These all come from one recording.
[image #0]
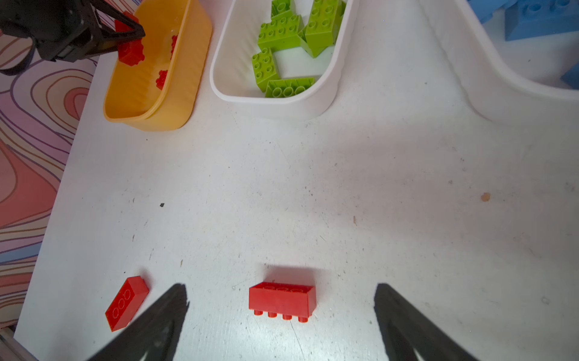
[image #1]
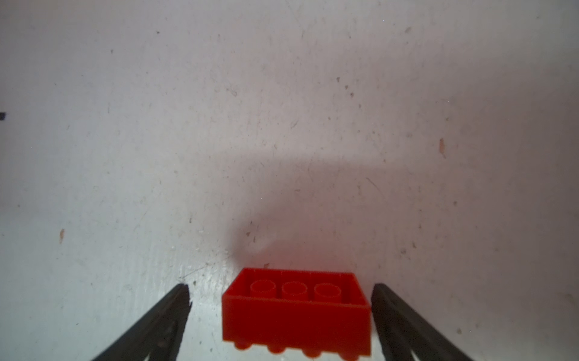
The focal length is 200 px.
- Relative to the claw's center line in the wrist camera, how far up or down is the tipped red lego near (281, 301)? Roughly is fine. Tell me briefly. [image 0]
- Looks like 10 cm down.
